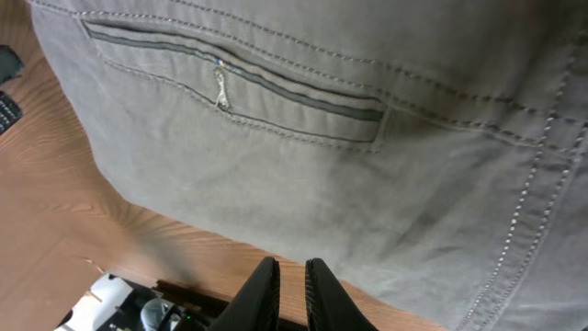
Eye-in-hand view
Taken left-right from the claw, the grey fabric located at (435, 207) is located 5.8cm to the right.
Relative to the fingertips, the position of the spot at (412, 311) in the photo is lower.
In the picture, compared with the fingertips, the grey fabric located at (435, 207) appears higher.
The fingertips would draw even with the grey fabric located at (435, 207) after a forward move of 3.0cm.
